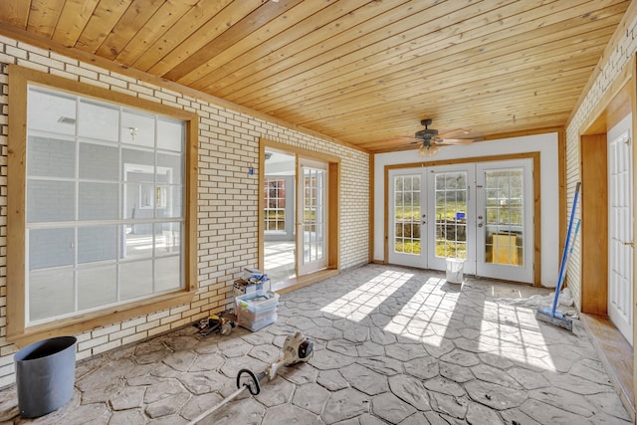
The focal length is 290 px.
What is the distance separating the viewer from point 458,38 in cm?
224

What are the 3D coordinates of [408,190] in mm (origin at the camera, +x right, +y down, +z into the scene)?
(1902, -462, 6105)

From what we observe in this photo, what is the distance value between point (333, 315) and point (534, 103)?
364 cm

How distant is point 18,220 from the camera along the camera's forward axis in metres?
2.15

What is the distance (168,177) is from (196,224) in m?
2.64

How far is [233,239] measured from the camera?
144 inches

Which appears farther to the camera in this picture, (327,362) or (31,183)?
(31,183)

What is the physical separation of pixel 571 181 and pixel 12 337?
628 centimetres

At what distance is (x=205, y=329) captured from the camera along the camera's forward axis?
3029 millimetres

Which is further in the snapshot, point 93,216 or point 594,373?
point 93,216

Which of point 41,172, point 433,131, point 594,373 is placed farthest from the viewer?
point 41,172

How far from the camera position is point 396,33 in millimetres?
2188

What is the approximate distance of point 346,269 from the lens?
5.82 meters

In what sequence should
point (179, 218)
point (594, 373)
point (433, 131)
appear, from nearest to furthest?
point (594, 373), point (179, 218), point (433, 131)

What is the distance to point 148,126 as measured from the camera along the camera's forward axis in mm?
3670

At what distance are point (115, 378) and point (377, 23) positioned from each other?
131 inches

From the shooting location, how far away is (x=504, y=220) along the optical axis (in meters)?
5.04

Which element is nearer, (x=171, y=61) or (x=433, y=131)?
(x=171, y=61)

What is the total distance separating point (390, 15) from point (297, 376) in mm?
2751

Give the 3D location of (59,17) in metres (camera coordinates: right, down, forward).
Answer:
(-1.81, -1.36, 2.02)

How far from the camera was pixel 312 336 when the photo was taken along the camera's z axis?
2971mm

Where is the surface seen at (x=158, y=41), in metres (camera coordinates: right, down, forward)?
(-1.28, -1.37, 2.31)

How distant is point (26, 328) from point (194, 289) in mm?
1315
